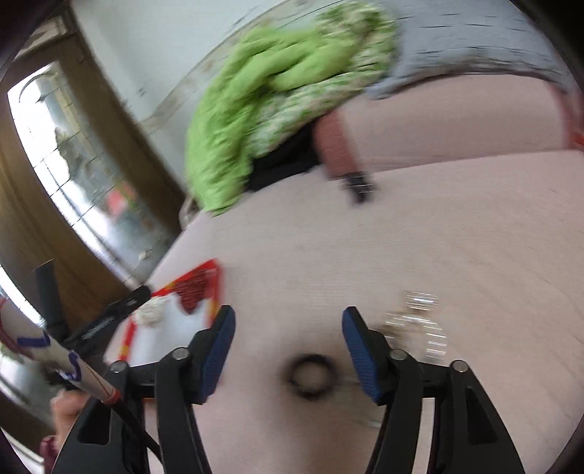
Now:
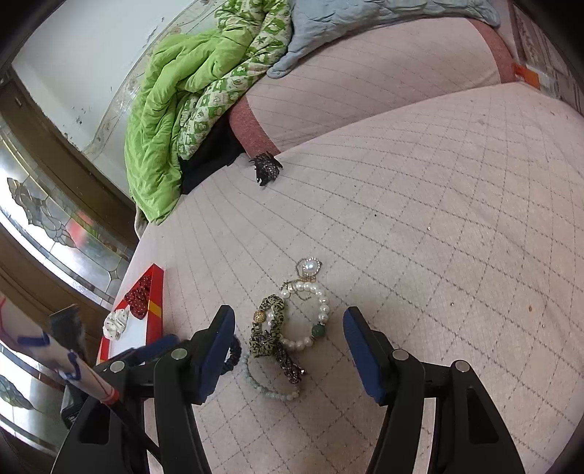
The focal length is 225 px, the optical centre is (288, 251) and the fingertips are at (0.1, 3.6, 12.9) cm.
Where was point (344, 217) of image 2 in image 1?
[444, 258]
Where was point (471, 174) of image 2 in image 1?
[545, 238]
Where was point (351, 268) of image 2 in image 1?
[454, 309]
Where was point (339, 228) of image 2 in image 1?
[439, 267]
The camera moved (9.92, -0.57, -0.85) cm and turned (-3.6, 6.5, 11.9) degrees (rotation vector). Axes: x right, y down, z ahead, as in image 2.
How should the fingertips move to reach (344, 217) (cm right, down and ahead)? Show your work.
Same point in image 1: (444, 258)
Lens distortion: too large to triangulate
Estimated depth ≈ 25.7 cm
Right of the camera ≈ 6.6 cm
Down from the camera ≈ -4.0 cm
Offset = (right, down, depth) - fingertips = (6.6, -4.0, 25.7) - (0.1, 3.6, 12.9) = (6.5, -7.6, 12.8) cm
Would the fingertips close on that exact spot? no
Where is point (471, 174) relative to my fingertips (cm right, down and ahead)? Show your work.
Same point in image 1: (545, 238)
Lens distortion: too large to triangulate
Estimated depth ≈ 18.2 cm
Right of the camera ≈ 21.0 cm
Down from the camera ≈ -8.8 cm
Offset = (right, down, depth) - fingertips = (21.0, -8.8, 18.2) - (0.1, 3.6, 12.9) = (20.9, -12.4, 5.3) cm
Would the fingertips close on that exact spot? no
